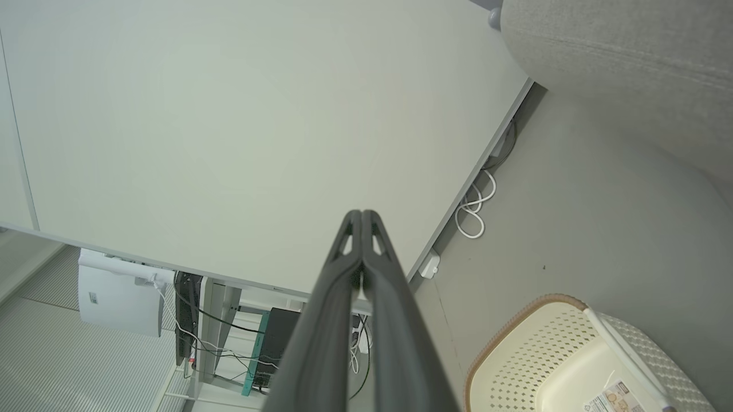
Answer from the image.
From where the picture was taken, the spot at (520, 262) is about 63.2 centimetres away.
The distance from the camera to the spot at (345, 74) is 62.9 centimetres.
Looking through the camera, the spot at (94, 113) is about 62.8 centimetres away.
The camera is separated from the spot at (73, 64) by 56.9 centimetres.
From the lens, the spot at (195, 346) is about 121.6 centimetres away.
